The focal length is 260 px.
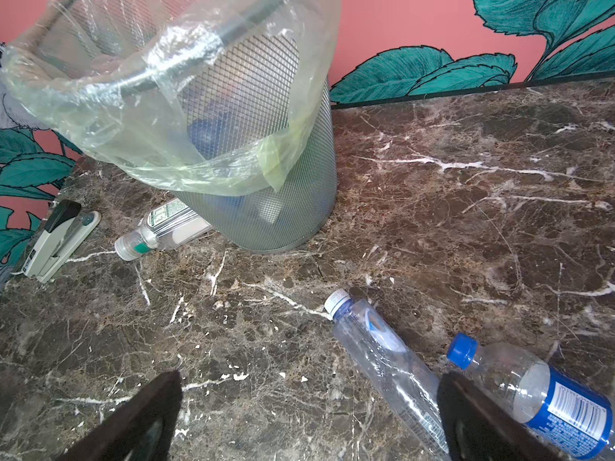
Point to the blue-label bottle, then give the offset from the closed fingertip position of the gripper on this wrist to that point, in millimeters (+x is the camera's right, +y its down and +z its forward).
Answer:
[540, 391], offset (200, 75, 123)

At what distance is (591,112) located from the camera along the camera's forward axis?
387 millimetres

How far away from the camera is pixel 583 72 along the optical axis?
445 millimetres

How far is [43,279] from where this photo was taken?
0.484 meters

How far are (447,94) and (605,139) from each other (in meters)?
0.226

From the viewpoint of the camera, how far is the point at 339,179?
437mm

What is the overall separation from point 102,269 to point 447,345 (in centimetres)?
56.8

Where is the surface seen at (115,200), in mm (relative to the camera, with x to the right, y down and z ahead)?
(-405, -59, 548)

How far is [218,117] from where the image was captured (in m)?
0.176

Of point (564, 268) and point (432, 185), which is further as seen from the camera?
point (432, 185)

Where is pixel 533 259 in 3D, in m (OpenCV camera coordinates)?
(0.278, 0.034, 0.316)

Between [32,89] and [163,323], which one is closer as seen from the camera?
[32,89]

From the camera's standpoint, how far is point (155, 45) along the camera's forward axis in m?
0.144

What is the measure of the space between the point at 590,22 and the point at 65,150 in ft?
3.564

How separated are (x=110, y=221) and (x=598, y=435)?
72.5cm

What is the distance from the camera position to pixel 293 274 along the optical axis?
380mm

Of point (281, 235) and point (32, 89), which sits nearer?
point (32, 89)

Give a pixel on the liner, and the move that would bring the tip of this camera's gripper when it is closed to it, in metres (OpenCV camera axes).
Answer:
[181, 119], offset (-0.080, -0.119, 0.074)

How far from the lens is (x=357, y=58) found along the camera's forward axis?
476 mm
